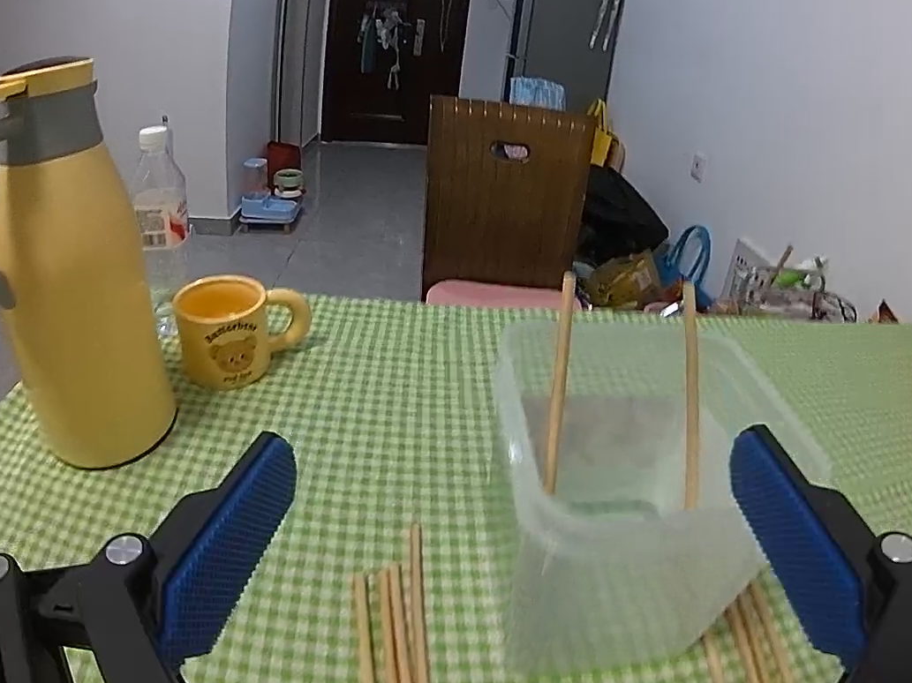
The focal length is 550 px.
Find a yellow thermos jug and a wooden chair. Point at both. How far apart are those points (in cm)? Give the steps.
Yellow thermos jug: at (66, 271), depth ≈ 28.0 cm
Wooden chair: at (508, 200), depth ≈ 128.5 cm
Offset across the image ≈ 35.3 cm
Depth offset = 128.5 - 28.0 = 100.5 cm
Straight-line distance = √(offset across the image² + depth offset²) = √(35.3² + 100.5²) = 106.5 cm
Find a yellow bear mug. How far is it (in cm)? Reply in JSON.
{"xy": [229, 341], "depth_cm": 45.2}
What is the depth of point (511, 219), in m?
1.301
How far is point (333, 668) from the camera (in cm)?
25.5
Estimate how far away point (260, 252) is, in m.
2.417
